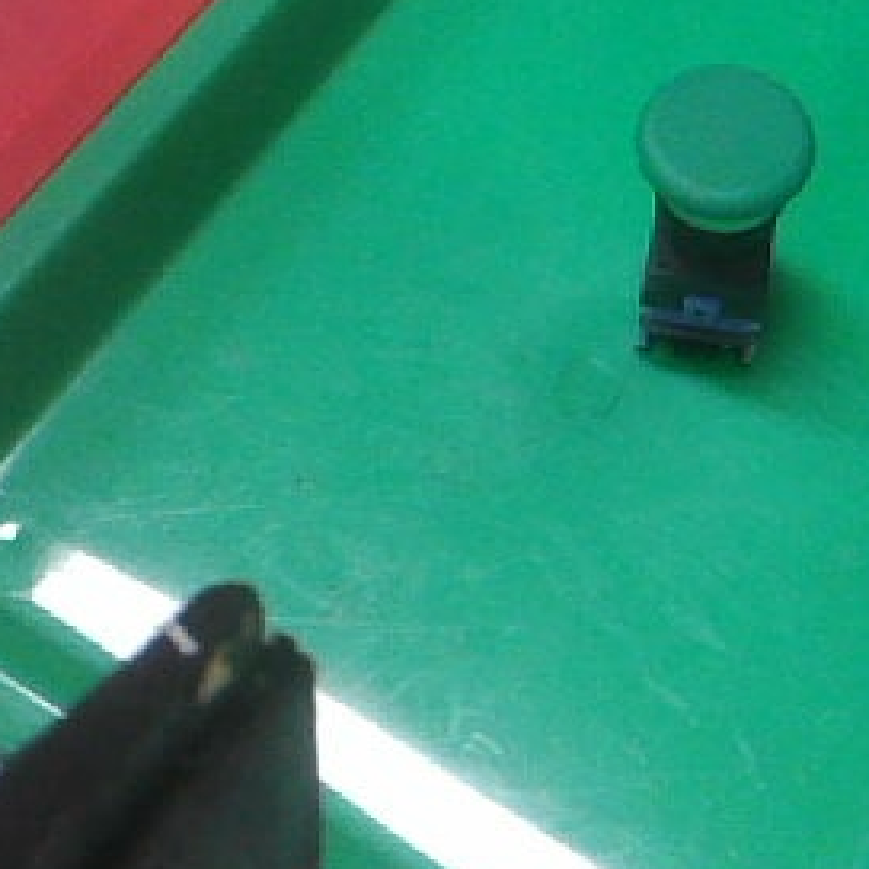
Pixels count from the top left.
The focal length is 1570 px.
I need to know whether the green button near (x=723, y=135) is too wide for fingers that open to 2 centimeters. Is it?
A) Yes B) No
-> A)
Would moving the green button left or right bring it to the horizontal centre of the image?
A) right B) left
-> B)
